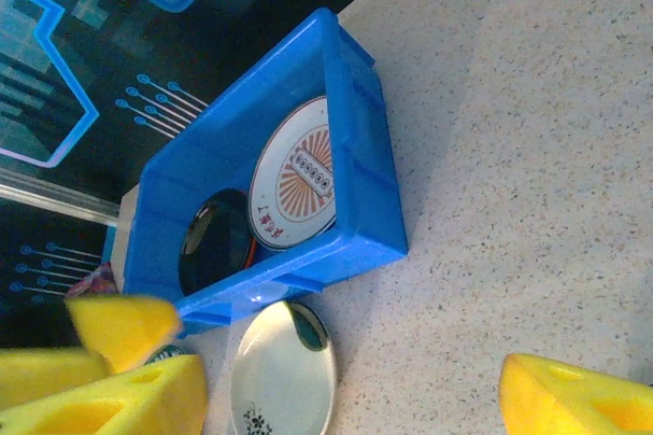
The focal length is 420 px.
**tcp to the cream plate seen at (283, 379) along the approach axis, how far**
237 mm

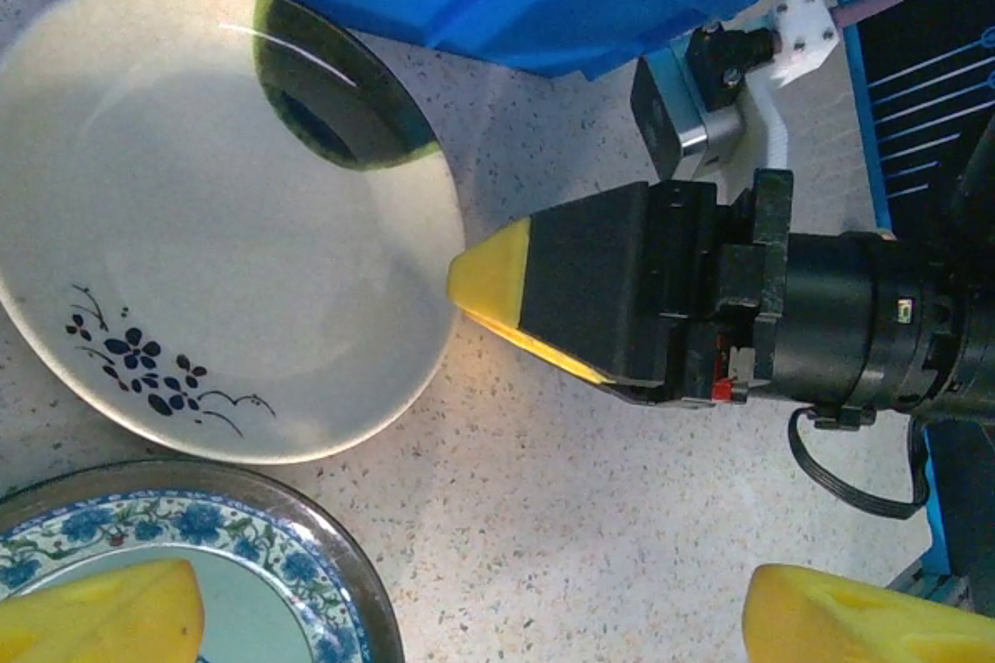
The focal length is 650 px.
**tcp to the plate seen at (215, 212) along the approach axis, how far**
135 mm

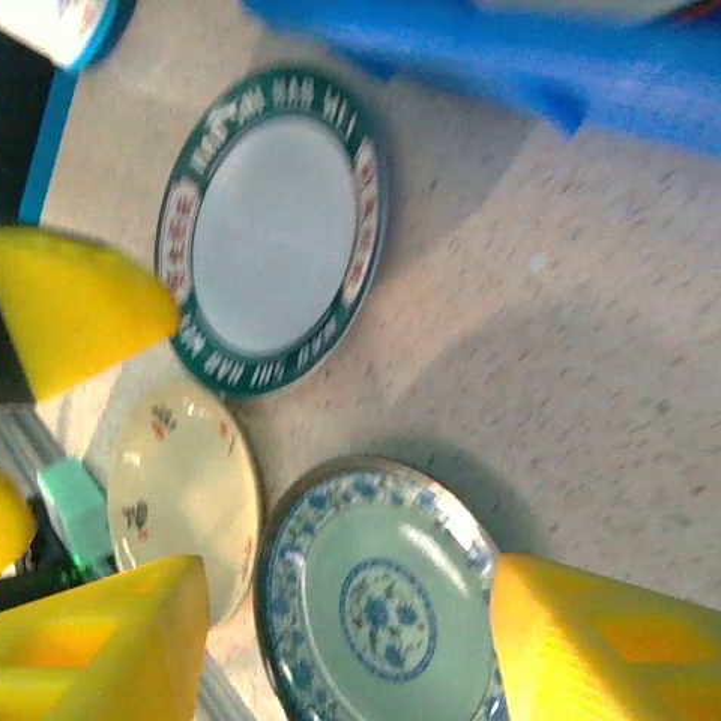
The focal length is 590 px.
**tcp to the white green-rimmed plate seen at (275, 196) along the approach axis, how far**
268 mm

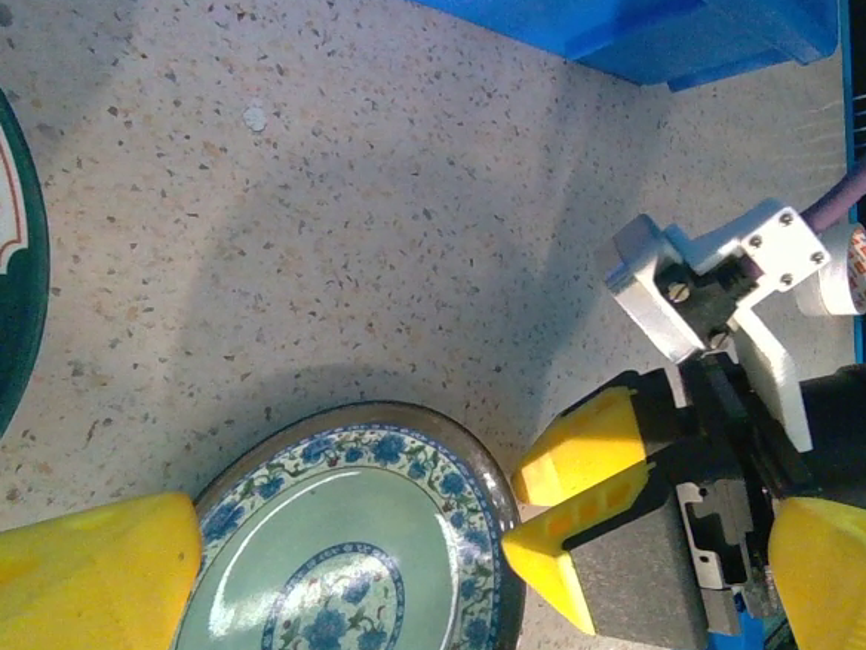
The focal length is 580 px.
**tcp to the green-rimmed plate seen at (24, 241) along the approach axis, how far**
53 mm

